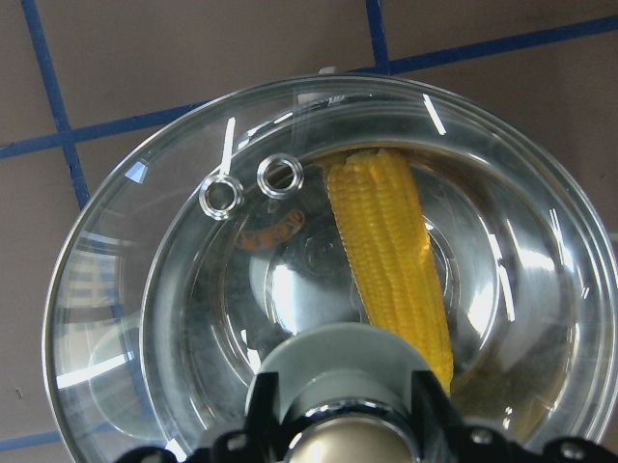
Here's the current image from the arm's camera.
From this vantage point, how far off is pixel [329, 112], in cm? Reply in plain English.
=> Its depth is about 20.6 cm.
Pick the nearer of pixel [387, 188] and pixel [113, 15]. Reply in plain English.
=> That's pixel [387, 188].
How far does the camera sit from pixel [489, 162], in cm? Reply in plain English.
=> 21.3 cm, roughly.
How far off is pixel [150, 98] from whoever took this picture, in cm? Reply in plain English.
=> 32.8 cm or so.
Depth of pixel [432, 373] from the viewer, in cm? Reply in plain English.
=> That's 14.6 cm.
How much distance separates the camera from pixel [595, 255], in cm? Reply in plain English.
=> Somewhere near 20.5 cm.
